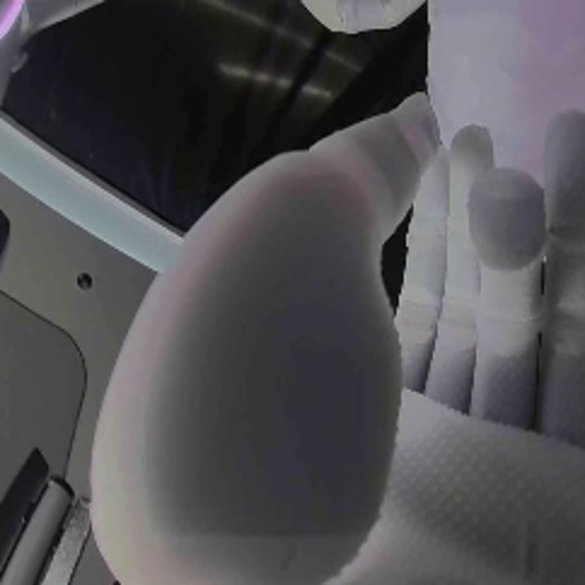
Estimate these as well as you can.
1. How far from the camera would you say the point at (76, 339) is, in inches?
50 in
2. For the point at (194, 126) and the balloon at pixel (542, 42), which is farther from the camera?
the point at (194, 126)
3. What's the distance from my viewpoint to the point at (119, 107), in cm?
123 cm
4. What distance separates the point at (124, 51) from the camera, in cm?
107 cm
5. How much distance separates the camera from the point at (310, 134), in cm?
130 cm
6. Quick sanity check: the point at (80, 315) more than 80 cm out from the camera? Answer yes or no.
yes
